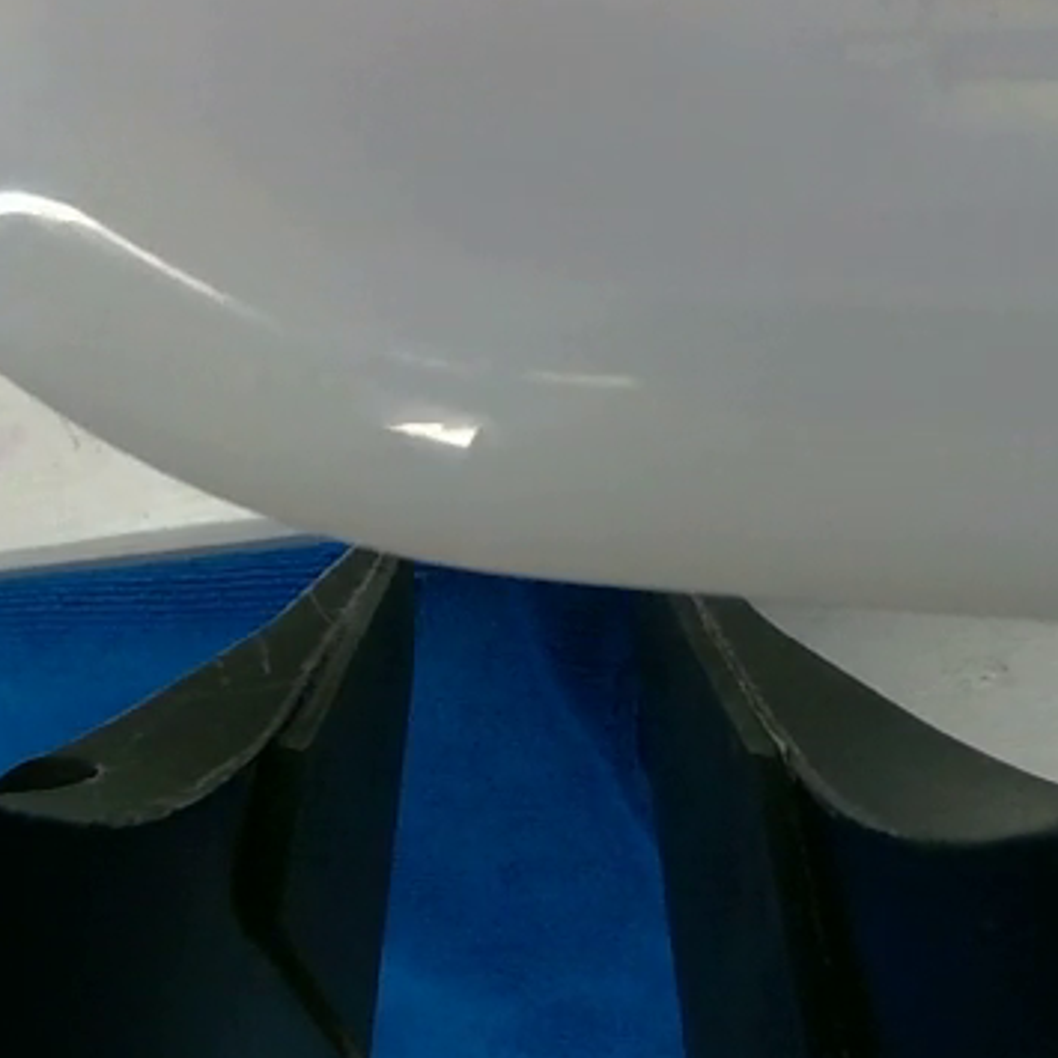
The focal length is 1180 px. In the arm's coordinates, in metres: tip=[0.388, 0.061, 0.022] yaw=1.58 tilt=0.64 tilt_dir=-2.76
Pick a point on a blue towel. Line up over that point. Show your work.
Blue towel: at (526, 996)
Where the gripper would land: (544, 528)
Gap right in the image: about -0.003 m
Gap up in the image: about -0.081 m
Image right, in the arm's axes = (cos(yaw), sin(yaw)) = (cos(1.58), sin(1.58)) = (-0.009, 1.000)
Image up, in the arm's axes = (-sin(yaw), cos(yaw)) = (-1.000, -0.009)
Move = gap right * image right + gap up * image up = -0.003 * (-0.009, 1.000) + (-0.081) * (-1.000, -0.009) = (0.081, -0.002) m
Target = tip + move = (0.388, 0.061) + (0.081, -0.002) = (0.469, 0.059) m
Distance to move = sqrt(0.081^2 + (-0.002)^2) = 0.081 m
Already lined up (within 0.02 m)? 0.081 >= 0.02, so no
